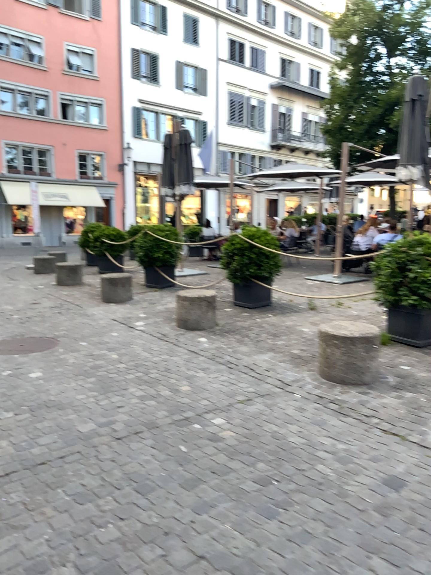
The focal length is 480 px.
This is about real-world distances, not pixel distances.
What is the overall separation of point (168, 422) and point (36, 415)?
880 millimetres

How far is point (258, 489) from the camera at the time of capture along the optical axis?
2326 millimetres

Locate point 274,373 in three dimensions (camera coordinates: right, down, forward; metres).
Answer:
(0.51, 0.80, 4.17)

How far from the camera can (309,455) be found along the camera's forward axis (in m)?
2.68

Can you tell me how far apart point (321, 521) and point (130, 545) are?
0.82 m

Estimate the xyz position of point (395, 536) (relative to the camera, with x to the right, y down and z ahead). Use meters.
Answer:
(0.75, 1.06, 1.99)

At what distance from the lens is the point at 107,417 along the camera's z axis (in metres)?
3.14

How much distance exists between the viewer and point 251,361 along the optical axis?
4.51 m

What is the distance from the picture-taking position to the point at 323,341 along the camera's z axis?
3902mm

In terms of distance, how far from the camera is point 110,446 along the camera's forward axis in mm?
2748

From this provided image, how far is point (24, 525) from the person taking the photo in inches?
81.0

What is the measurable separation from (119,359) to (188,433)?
1705mm

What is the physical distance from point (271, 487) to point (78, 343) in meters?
3.15

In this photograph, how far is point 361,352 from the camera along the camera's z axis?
384cm

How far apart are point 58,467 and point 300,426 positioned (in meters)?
1.48

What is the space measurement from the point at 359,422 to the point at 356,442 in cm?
32

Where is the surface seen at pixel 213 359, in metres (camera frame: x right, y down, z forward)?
(-0.01, 0.74, 4.56)

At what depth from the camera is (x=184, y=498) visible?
88.4 inches
